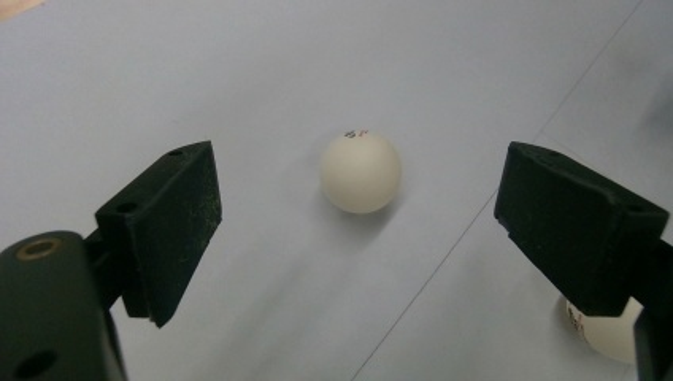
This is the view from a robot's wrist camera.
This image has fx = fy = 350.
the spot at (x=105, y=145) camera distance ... 7.4 inches.
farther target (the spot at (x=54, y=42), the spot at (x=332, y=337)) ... The spot at (x=54, y=42).
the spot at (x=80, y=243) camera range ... 2.6 inches.
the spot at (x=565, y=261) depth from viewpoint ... 3.1 inches.
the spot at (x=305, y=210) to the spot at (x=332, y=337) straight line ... 2.5 inches.
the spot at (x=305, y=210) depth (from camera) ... 7.1 inches.
